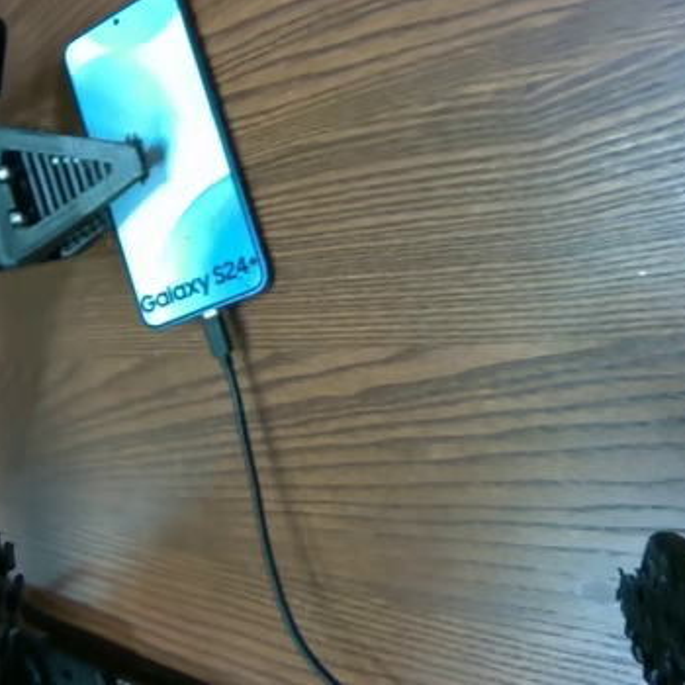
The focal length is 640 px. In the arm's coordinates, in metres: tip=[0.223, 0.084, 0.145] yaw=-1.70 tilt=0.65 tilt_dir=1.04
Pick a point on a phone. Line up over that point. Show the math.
Phone: at (192, 251)
Spot straight below the gripper: (595, 362)
Offset right in the picture ≈ -0.190 m
Offset up in the picture ≈ 0.030 m
Picture right, in the arm's axes = (cos(yaw), sin(yaw)) = (cos(-1.70), sin(-1.70)) = (-0.129, -0.992)
Picture up, in the arm's axes = (-sin(yaw), cos(yaw)) = (0.992, -0.129)
Move = offset right × picture right + offset up × picture up = -0.190 × (-0.129, -0.992) + 0.030 × (0.992, -0.129) = (0.054, 0.185) m
Target = tip + move = (0.223, 0.084) + (0.054, 0.185) = (0.277, 0.269) m
Distance to move = √(0.054² + 0.185²) = 0.193 m
Lined up before moving (within 0.02 m)? 0.193 ≥ 0.02, so no
